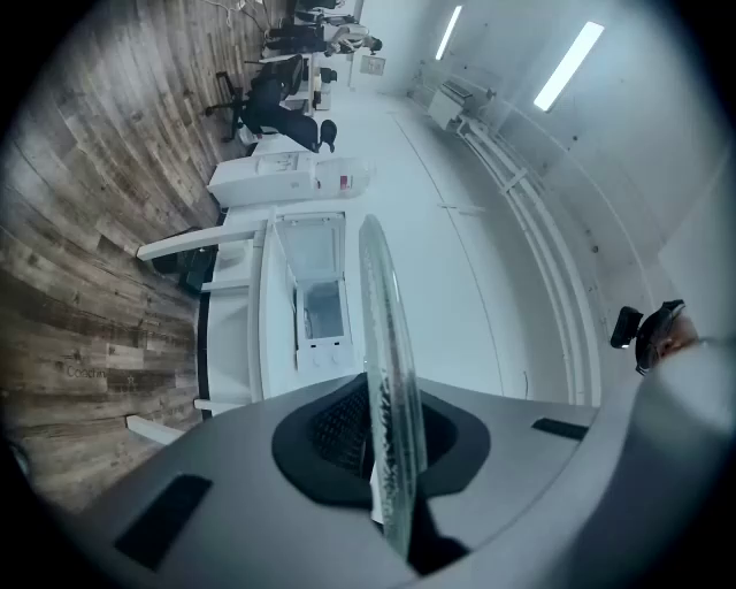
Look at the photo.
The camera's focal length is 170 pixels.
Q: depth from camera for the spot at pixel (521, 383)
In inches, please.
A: 44.1 inches
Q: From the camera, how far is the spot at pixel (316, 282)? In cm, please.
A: 86.2 centimetres
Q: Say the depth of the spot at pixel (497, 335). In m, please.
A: 1.237 metres
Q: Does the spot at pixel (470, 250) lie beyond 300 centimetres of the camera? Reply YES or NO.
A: NO
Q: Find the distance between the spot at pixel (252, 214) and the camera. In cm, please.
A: 121.5 centimetres
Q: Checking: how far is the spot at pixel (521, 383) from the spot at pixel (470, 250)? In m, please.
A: 1.307 metres
